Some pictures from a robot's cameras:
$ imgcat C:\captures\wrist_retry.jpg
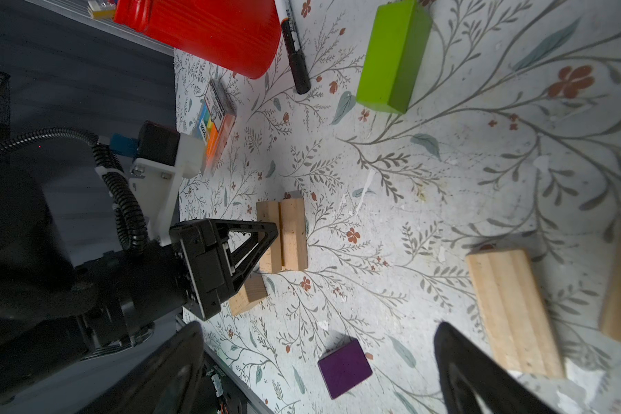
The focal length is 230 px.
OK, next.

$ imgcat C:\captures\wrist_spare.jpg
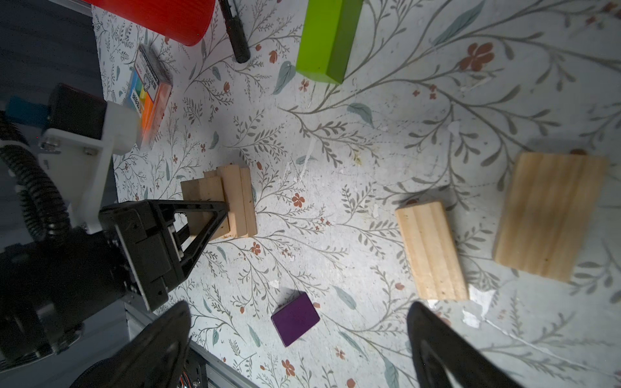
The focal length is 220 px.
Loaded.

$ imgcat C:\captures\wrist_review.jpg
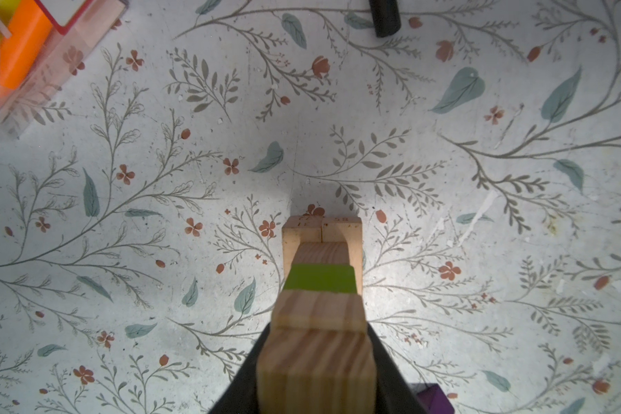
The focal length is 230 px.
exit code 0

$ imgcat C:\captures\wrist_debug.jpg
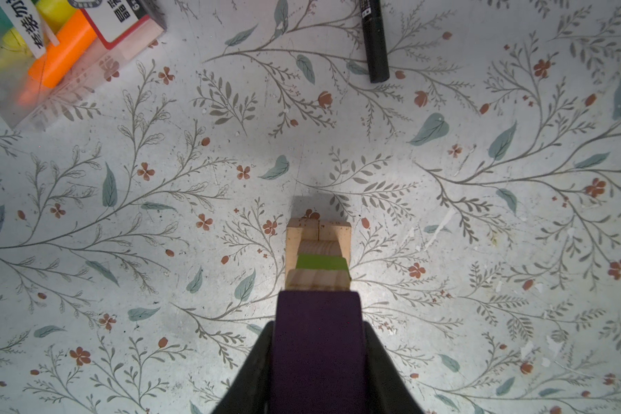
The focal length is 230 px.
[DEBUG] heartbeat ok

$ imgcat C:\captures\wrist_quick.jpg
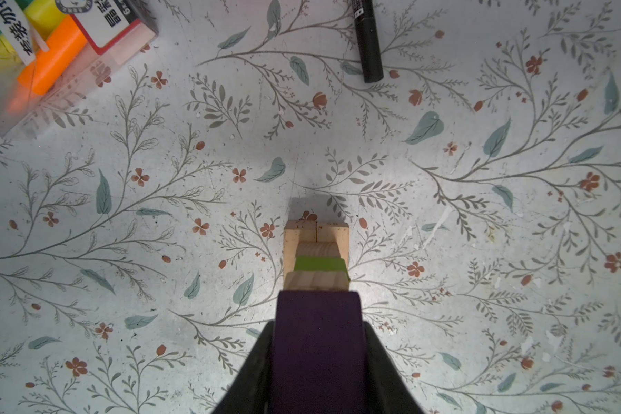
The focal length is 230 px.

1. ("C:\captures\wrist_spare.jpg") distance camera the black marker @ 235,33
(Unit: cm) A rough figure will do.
23cm
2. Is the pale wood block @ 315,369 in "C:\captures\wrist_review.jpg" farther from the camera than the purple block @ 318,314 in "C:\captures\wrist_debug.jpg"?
nope
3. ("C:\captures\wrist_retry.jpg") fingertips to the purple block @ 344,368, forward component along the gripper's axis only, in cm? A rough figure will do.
6cm
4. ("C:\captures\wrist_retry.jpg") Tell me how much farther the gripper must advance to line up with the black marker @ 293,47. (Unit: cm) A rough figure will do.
24cm
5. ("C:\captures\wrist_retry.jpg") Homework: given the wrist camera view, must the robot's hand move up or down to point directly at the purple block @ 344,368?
down
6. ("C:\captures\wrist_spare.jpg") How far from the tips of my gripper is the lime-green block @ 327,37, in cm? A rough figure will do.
16cm
